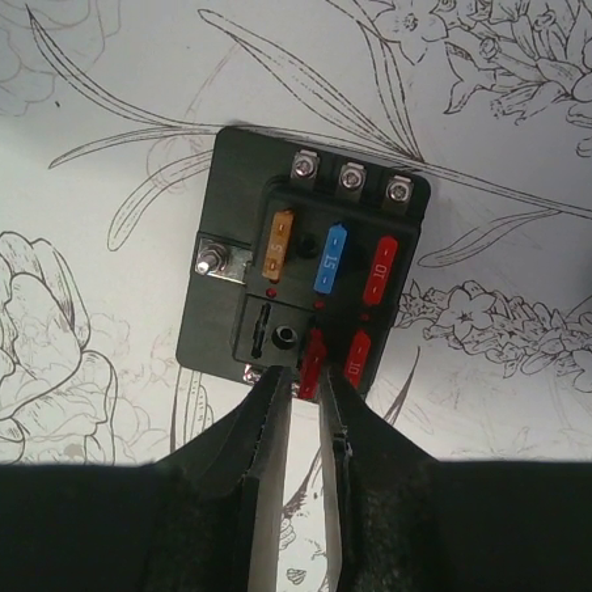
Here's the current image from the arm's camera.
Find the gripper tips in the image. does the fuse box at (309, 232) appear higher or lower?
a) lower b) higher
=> b)
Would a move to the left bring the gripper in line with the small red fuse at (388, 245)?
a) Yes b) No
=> b)
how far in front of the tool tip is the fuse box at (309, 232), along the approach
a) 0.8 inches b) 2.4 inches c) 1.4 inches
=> c)
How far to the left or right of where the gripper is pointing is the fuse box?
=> Right: 0.2 inches
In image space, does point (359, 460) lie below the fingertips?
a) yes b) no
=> a)
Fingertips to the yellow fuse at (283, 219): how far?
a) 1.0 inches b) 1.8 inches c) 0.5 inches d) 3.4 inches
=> b)
